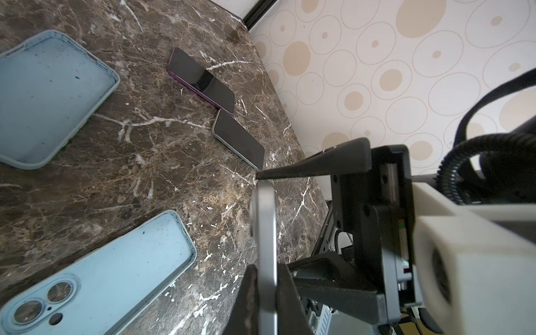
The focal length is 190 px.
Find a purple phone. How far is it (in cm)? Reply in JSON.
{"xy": [200, 78], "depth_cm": 37.4}
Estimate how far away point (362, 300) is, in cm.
12.1
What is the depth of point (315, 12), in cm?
61.2
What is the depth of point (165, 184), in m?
0.262
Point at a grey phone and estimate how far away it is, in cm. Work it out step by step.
Position in the image: (239, 139)
Opposite edges: (215, 119), (263, 165)
Span in the image = sqrt((263 - 215)**2 + (165 - 119)**2) = 66 px
Real span ~ 14.5 cm
Depth = focal length * real span / span in the image = 190 * 14.5 / 66 = 41.7 cm
